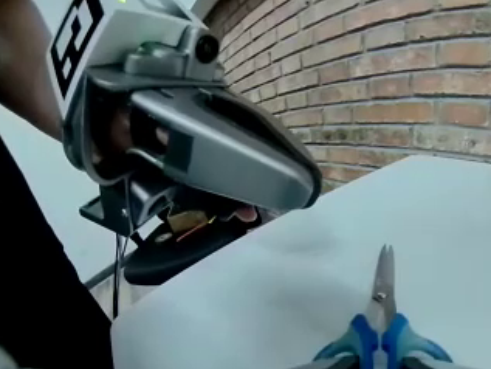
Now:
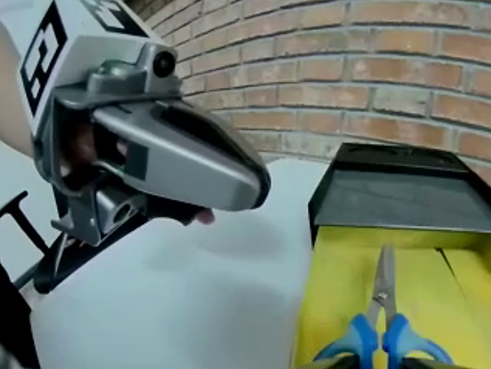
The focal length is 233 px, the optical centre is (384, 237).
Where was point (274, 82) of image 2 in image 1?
[407, 70]
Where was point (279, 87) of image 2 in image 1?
[413, 75]
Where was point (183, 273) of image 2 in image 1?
[366, 287]
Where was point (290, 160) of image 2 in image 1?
[422, 157]
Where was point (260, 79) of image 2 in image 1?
[389, 67]
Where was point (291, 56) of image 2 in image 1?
[429, 40]
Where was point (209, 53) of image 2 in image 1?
[323, 43]
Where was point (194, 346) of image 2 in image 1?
out of view
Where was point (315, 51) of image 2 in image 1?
[458, 35]
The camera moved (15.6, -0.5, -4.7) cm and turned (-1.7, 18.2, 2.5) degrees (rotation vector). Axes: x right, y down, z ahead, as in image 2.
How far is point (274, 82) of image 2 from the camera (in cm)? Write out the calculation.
In image 1: (407, 70)
Lens distortion: too large to triangulate
Depth by eye ≈ 47.2 cm
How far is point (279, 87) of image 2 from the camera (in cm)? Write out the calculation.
In image 1: (413, 75)
Lens distortion: too large to triangulate
Depth by eye ≈ 47.6 cm
